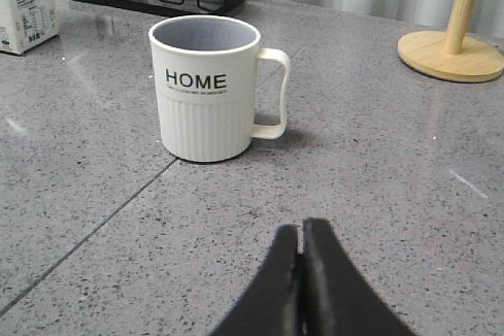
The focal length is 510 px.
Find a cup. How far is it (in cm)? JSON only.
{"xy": [205, 56], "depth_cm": 35.0}
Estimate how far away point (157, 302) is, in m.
0.285
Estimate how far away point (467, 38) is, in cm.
65.8
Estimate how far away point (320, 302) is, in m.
0.081
